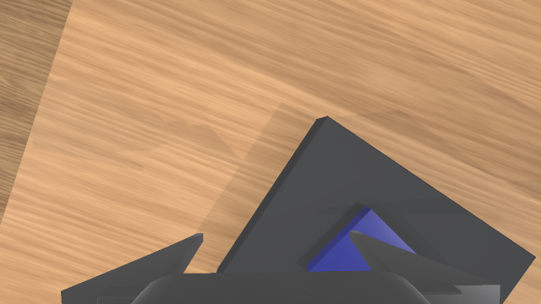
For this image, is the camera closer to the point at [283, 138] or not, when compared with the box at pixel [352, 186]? nope
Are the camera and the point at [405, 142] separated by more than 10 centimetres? yep
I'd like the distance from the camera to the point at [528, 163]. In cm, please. 22.2 centimetres
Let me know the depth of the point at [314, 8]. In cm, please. 20.7 centimetres
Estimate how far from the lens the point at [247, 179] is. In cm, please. 21.5 centimetres
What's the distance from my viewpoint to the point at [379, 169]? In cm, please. 17.9 centimetres
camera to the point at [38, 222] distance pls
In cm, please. 21.1 centimetres
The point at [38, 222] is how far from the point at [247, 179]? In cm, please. 18.0 centimetres
